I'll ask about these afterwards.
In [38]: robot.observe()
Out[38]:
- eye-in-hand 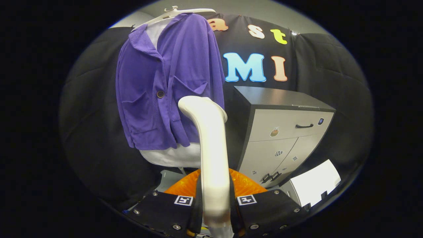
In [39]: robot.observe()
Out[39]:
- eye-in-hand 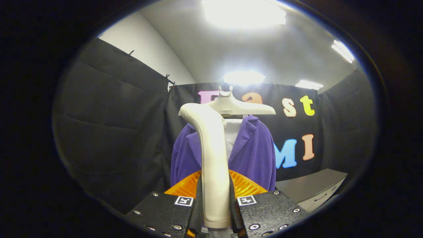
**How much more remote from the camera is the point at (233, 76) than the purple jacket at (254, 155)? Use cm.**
About 238.7 centimeters further away.

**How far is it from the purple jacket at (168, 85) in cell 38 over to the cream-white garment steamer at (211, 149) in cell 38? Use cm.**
Approximately 24.2 centimeters.

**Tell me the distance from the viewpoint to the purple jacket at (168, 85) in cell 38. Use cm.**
About 26.2 centimeters.

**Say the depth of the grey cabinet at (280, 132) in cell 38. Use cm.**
35.9 centimeters.

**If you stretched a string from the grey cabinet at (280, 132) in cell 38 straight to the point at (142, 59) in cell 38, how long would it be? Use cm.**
56.2 centimeters

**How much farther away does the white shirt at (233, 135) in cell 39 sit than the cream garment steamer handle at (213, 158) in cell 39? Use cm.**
By about 23.4 centimeters.

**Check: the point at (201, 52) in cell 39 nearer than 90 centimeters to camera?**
No.

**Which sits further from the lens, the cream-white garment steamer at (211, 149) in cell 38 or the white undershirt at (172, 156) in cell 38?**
It would be the white undershirt.

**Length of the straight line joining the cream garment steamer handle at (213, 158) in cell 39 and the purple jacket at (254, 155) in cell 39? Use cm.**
roughly 23.7 centimeters

